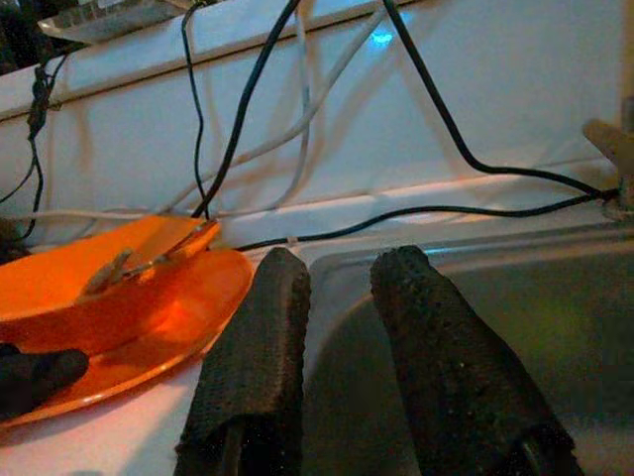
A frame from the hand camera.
**Question:** Depth of the spot at pixel (x=265, y=24) from the viewer in centimeters? Reply in plain English.
**Answer:** 34.4 centimetres, roughly.

**Question:** What's the z-distance of the spot at pixel (x=466, y=343) from the camera in centimeters? Reply in plain English.
**Answer:** I'd say 6.6 centimetres.

**Question:** Please estimate how far the spot at pixel (x=495, y=373) lies from the spot at pixel (x=113, y=132). Measure in centimeters. Reply in plain English.
**Answer:** Straight line: 46.4 centimetres.

**Question:** How far into the scene is the spot at pixel (x=146, y=270), counting from the camera in centimeters? Reply in plain English.
**Answer:** About 23.7 centimetres.

